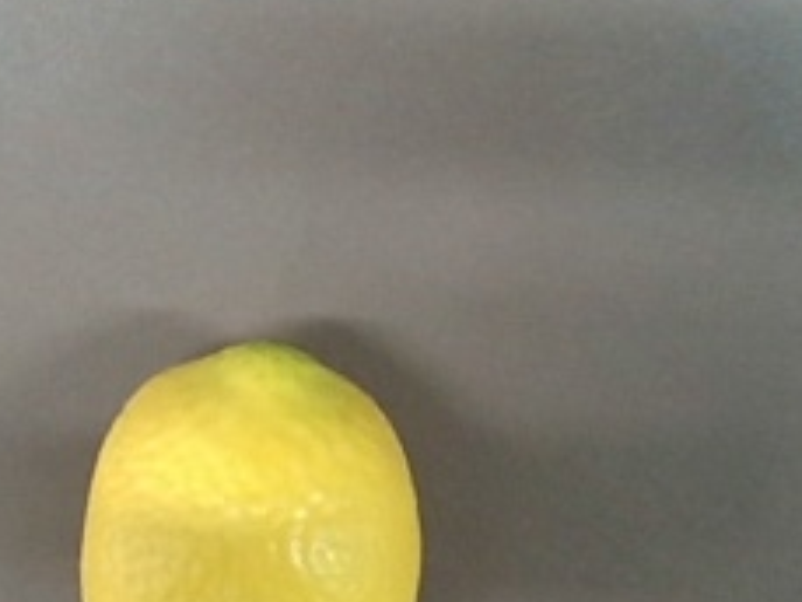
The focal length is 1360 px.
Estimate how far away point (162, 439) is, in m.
0.234
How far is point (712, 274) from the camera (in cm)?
27.2
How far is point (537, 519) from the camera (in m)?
0.284
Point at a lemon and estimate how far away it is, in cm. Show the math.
Position in the image: (250, 519)
Endpoints: (82, 567), (418, 567)
Apparent size = 418 - 82 = 336 px
Physical size ≈ 6.0 cm
Depth = focal length × physical size / apparent size = 1360 × 6.0 / 336 = 24.3 cm
